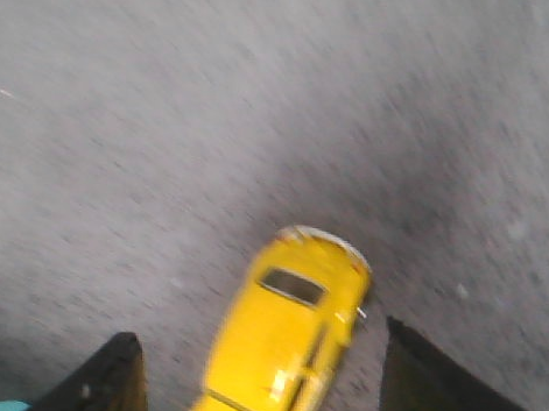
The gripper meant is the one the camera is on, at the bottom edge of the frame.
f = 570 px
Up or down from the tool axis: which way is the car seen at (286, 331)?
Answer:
Down
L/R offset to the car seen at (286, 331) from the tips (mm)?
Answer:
Right 12mm
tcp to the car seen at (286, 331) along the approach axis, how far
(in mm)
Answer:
Approx. 79mm
